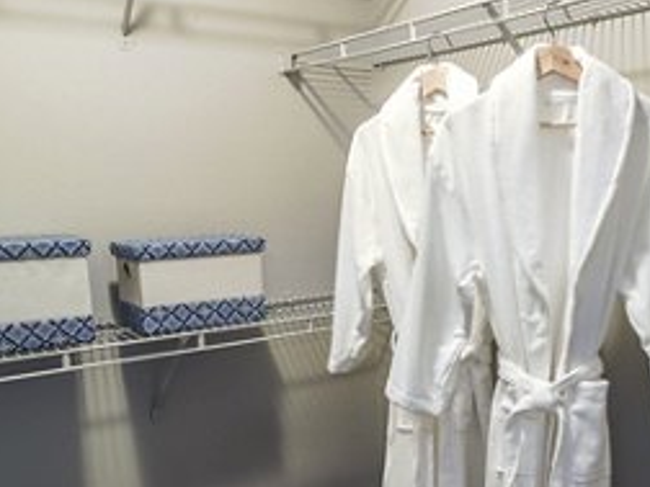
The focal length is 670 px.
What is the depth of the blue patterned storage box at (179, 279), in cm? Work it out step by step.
Endpoints: (113, 289), (264, 281)
Physical span ≈ 34.5 cm
Apparent span = √((264 - 113)² + (289 - 281)²) = 151 px
Depth = focal length × physical span / apparent span = 670 × 34.5 / 151 = 153.1 cm
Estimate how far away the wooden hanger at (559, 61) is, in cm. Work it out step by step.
Endpoints: (536, 66), (583, 66)
Physical span ≈ 8.3 cm
Apparent span = 583 - 536 = 47 px
Depth = focal length × physical span / apparent span = 670 × 8.3 / 47 = 118.3 cm
